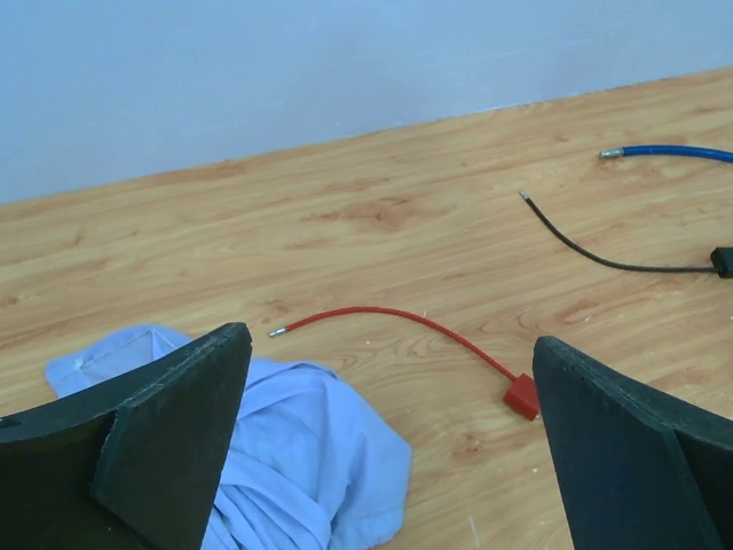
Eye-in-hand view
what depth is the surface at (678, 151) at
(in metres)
Approximately 0.637 m
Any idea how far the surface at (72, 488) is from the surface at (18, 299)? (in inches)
Approximately 21.1 in
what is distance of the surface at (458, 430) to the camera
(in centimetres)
Approximately 41.9 cm
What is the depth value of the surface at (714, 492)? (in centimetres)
Approximately 6.3 cm
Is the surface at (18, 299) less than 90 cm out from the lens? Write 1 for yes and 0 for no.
1
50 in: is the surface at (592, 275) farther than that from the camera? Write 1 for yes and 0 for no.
0
